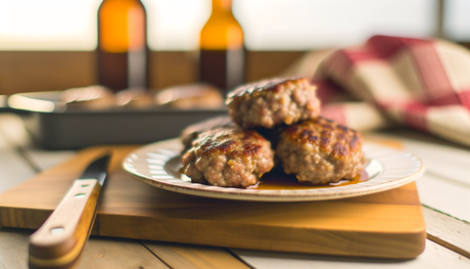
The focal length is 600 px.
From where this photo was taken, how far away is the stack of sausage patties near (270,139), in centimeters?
Roughly 54.0 centimeters.

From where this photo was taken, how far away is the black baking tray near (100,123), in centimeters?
Roughly 74.4 centimeters.

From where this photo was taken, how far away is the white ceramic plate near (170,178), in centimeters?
Roughly 47.8 centimeters.

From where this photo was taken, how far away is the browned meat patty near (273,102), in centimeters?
Roughly 51.1 centimeters.

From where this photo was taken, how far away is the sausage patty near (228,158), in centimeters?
Roughly 47.1 centimeters.

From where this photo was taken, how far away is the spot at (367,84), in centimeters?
Roughly 88.2 centimeters.

